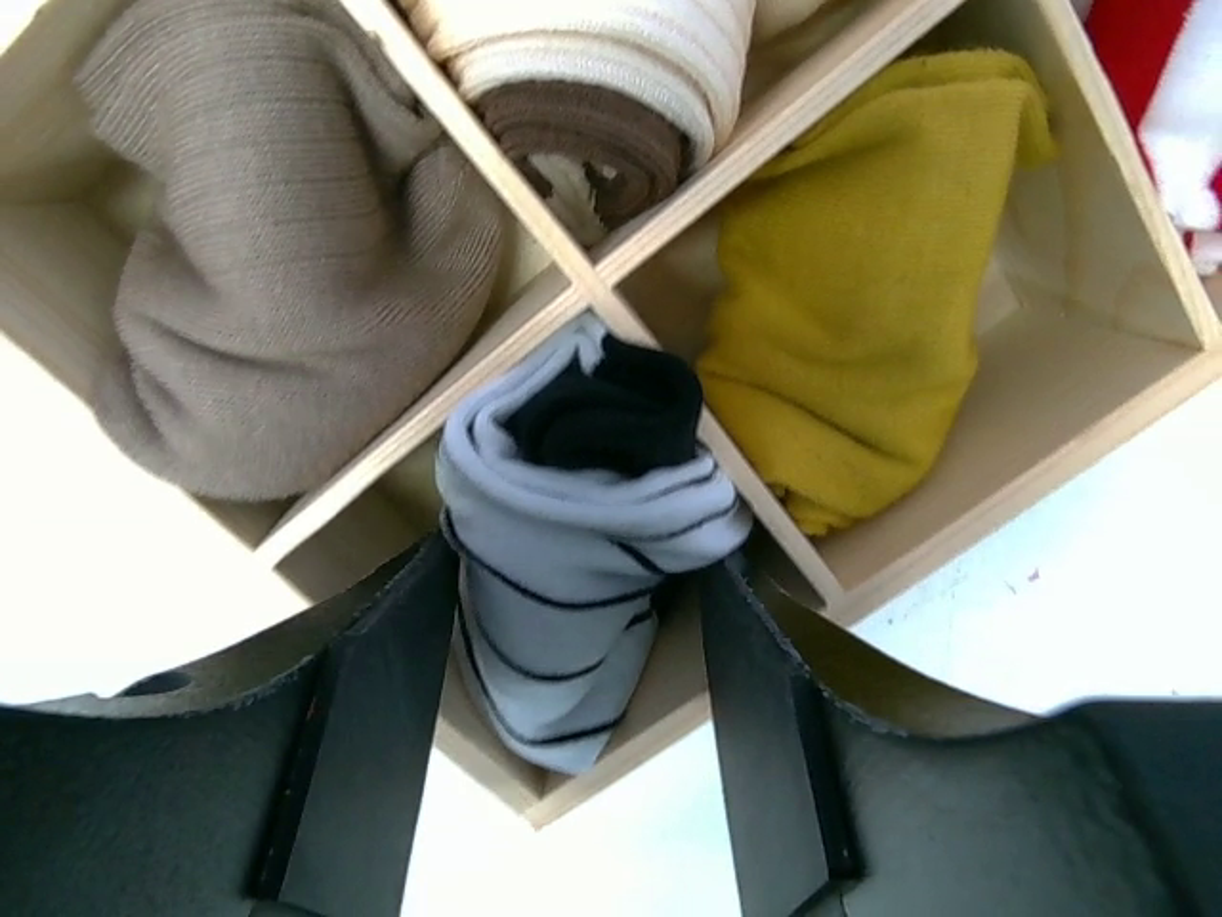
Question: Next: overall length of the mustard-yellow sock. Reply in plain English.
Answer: The longest visible dimension of the mustard-yellow sock is 7.0 cm.

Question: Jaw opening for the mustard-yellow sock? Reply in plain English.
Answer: Side to side, the width of the mustard-yellow sock is about 4.4 cm.

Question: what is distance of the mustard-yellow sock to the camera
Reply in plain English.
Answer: The camera's distance to the mustard-yellow sock comes out to 12.7 cm.

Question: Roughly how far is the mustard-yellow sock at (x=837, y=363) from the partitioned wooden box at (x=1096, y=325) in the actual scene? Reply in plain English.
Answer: A straight line from the mustard-yellow sock at (x=837, y=363) to the partitioned wooden box at (x=1096, y=325) would be 5.2 cm long.

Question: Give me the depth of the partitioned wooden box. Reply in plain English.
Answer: From where the picture was taken, the partitioned wooden box is about 13.6 cm away.

